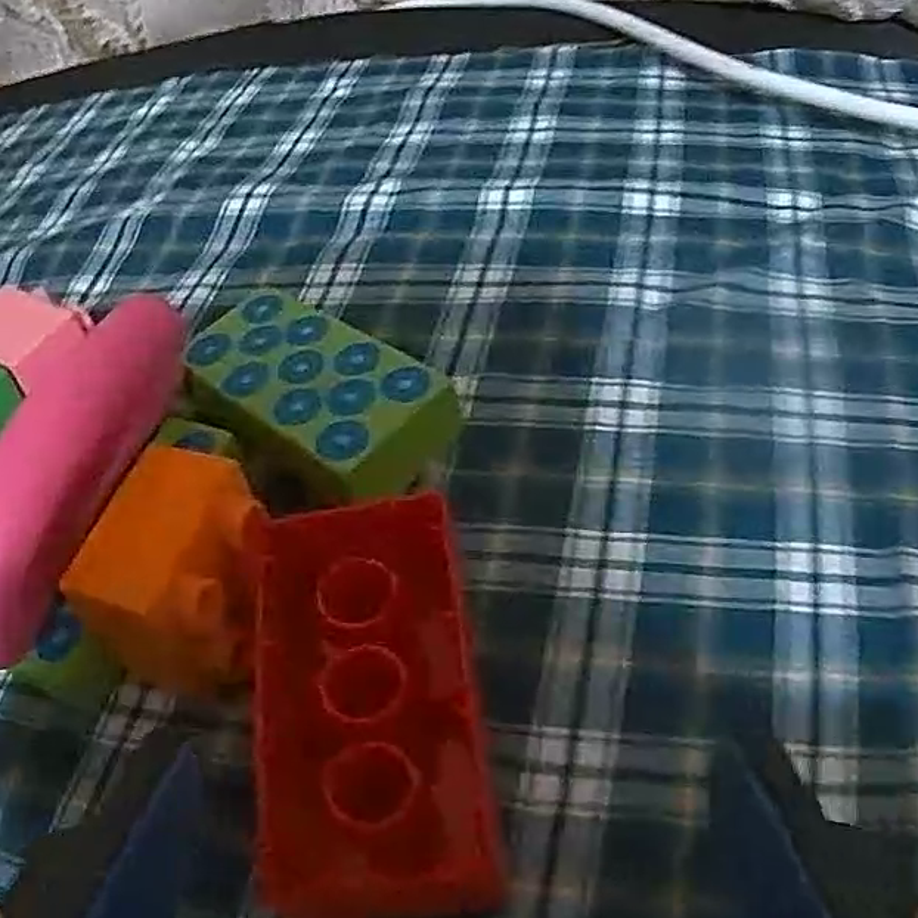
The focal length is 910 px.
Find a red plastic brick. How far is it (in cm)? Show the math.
Location: (374, 791)
Opposite edges: (254, 732), (477, 698)
Size in pixels = √((477 − 254)² + (732 − 698)²) = 226 px
True size ≈ 3.2 cm
Depth = focal length × true size ÷ size in pixels = 910 × 3.2 ÷ 226 = 12.9 cm
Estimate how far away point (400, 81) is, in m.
0.30
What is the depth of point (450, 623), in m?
0.13
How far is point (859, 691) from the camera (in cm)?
13.7
